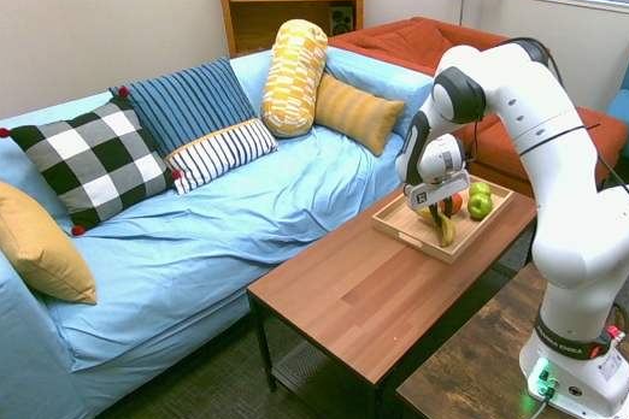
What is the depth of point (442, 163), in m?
1.186
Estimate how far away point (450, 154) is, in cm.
118.8
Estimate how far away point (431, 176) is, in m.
1.191
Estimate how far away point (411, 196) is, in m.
1.334
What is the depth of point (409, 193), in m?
1.334
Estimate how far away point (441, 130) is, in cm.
103.5
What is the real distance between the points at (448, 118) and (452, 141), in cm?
19.3
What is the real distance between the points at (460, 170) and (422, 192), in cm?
12.8
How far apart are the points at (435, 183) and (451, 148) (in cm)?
17.0
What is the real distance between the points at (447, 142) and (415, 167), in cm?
11.8
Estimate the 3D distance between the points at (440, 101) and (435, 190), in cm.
40.2
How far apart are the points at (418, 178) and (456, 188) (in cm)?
24.9
